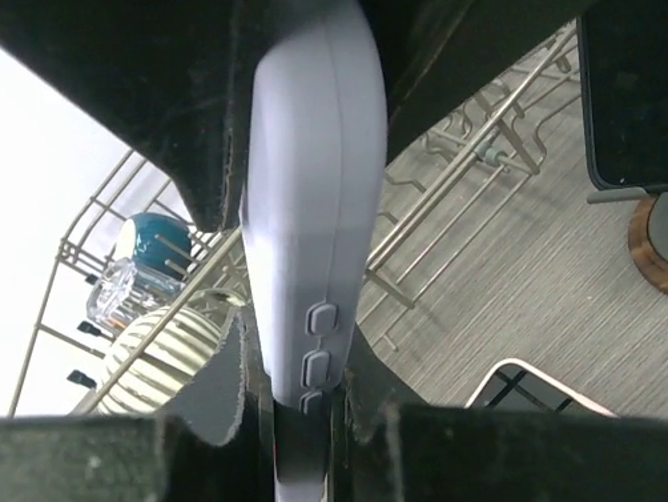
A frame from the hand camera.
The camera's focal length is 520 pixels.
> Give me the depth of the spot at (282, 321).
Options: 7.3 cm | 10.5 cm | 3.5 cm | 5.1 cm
7.3 cm
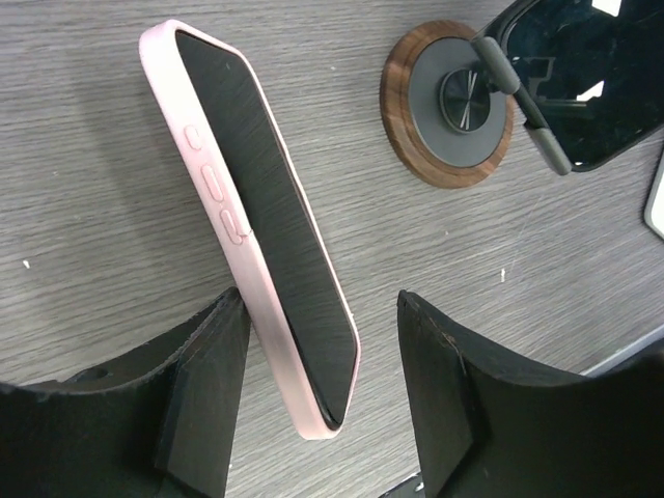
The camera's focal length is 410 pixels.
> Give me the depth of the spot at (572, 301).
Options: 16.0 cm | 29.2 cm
29.2 cm
